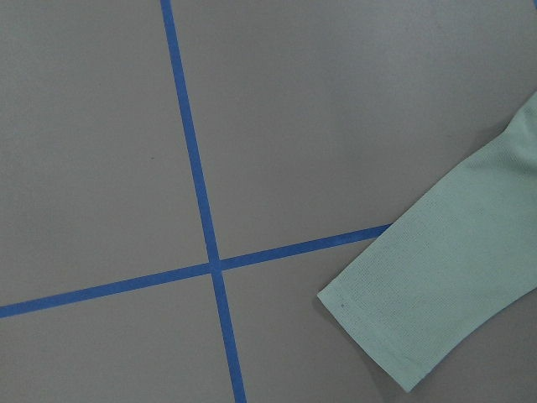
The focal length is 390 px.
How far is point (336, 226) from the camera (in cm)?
37.8
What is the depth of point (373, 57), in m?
0.41
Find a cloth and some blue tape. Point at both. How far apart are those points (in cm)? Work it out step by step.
Cloth: at (456, 259), depth ≈ 38.0 cm
Blue tape: at (280, 252), depth ≈ 37.1 cm
Offset in the image plane ≈ 17.1 cm
Depth offset = 38.0 - 37.1 = 0.9 cm
Total distance = √(offset in the image plane² + depth offset²) = √(17.1² + 0.9²) = 17.1 cm
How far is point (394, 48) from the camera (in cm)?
40.9
